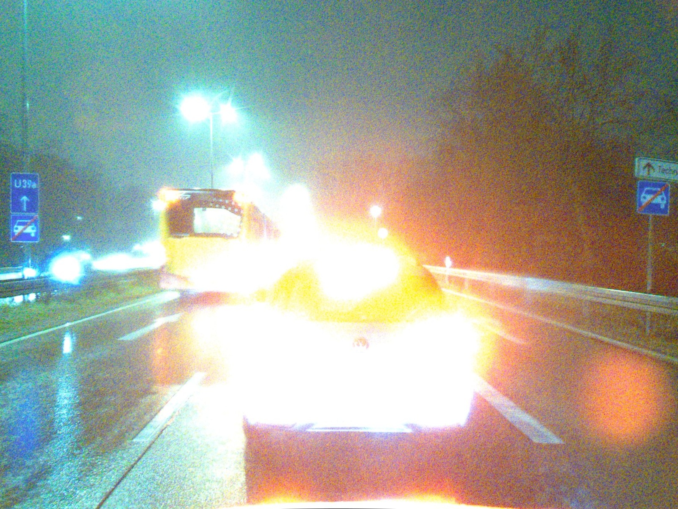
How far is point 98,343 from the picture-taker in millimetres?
10947

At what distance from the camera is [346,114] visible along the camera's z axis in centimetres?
469

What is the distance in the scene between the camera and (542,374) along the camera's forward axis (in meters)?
8.78

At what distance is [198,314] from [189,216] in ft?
8.34

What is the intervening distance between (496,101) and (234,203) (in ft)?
39.5

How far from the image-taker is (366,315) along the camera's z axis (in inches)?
186

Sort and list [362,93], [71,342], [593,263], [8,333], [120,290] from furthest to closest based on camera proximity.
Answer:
[593,263] > [120,290] > [8,333] > [71,342] > [362,93]

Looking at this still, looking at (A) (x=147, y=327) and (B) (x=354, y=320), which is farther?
(A) (x=147, y=327)

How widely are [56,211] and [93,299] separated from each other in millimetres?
4030

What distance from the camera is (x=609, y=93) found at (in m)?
25.9

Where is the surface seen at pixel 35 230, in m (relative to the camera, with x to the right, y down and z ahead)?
(-7.00, -0.52, 15.73)

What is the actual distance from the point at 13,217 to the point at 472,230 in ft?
121

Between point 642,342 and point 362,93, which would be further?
point 642,342

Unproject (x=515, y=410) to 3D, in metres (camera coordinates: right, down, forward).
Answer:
(1.73, 1.47, 6.76)

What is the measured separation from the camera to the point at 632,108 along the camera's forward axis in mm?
24291

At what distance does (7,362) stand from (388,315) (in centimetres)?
662

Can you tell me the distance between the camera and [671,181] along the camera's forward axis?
13074 millimetres

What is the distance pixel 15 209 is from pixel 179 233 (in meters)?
4.28

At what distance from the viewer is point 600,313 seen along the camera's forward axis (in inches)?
638

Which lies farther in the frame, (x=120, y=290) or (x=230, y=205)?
(x=120, y=290)

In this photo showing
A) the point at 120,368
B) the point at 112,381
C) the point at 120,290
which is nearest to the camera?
the point at 112,381

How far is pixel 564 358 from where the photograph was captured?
10.1 m

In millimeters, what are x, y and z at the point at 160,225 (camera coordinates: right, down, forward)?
(-4828, -745, 18524)
